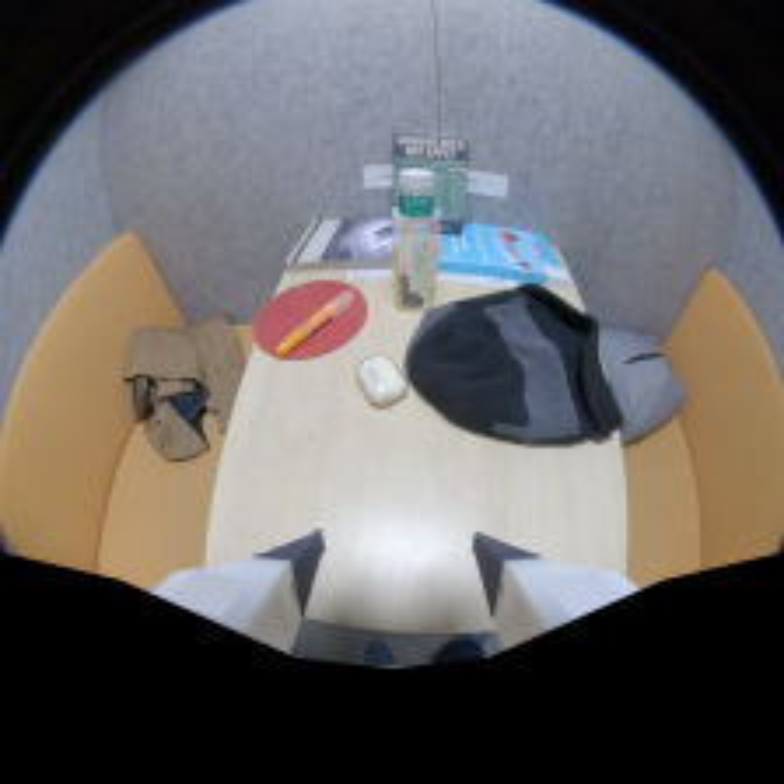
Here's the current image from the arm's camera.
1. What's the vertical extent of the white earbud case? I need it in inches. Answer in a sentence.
I'd say 0.9 inches.
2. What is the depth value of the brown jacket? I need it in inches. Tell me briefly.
Estimated at 24.0 inches.
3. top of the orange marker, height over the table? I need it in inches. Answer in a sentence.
Its top is 0.8 inches up.
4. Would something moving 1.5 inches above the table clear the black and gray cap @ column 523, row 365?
No
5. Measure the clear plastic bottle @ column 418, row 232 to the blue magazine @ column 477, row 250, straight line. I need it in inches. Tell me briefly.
Around 8.6 inches.
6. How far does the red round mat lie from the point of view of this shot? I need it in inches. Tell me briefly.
About 17.5 inches from the camera.
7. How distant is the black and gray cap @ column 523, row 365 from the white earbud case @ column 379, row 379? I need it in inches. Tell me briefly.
About 6.8 inches, straight-line.
